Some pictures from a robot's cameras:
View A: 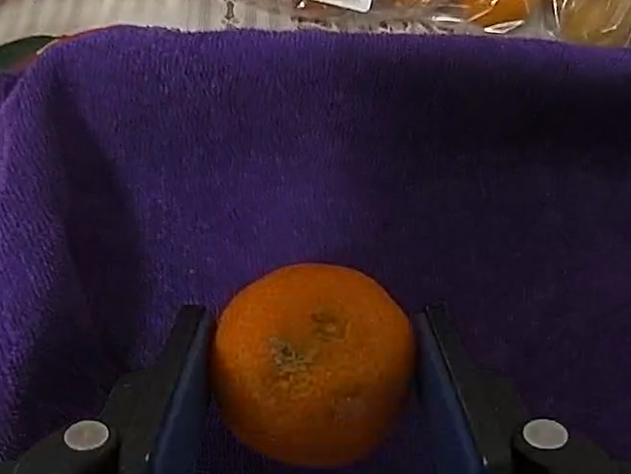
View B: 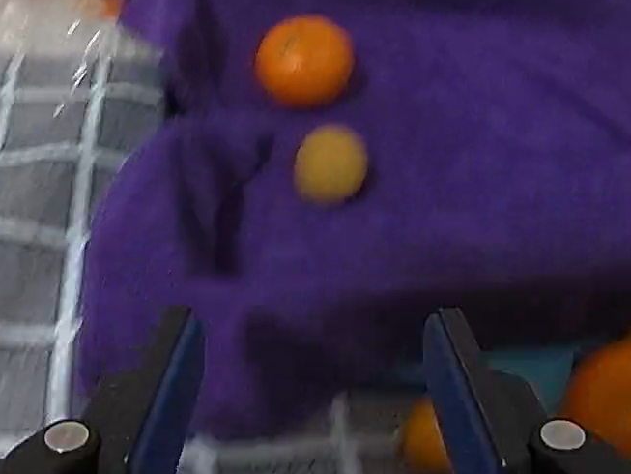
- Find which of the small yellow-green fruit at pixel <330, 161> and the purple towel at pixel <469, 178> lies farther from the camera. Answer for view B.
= purple towel
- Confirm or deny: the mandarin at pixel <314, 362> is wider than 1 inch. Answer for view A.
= yep
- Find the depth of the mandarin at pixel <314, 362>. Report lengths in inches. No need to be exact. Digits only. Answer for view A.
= 4
